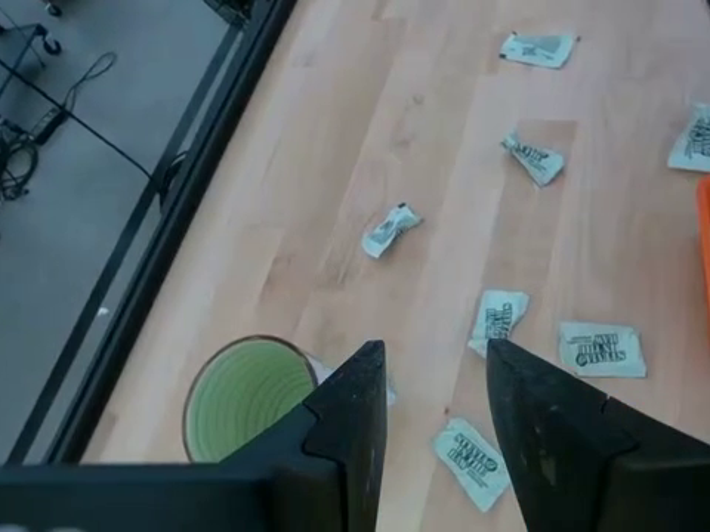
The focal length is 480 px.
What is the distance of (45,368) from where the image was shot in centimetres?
175.1

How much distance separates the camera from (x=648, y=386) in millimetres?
294

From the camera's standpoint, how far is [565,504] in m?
0.068

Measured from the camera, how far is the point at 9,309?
1946mm

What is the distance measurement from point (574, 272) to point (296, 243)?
9.40 inches

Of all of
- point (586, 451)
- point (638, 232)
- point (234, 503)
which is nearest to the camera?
point (234, 503)

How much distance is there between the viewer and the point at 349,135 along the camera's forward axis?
1.553ft

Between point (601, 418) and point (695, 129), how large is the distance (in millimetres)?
382

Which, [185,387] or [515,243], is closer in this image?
[515,243]

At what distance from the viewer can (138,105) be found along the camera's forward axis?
2.214 meters

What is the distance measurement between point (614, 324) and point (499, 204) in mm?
129

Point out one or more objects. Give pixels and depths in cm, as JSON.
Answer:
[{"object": "green cup", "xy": [244, 390], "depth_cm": 27.9}]

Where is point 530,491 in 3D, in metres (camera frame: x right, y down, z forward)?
(0.031, 0.039, 0.081)

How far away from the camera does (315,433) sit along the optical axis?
0.213 ft

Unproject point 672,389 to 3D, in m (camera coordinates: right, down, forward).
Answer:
(0.202, 0.079, 0.288)

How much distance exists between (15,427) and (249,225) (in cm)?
170.9

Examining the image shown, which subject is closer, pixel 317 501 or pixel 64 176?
pixel 317 501

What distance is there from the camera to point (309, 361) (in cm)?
27.6
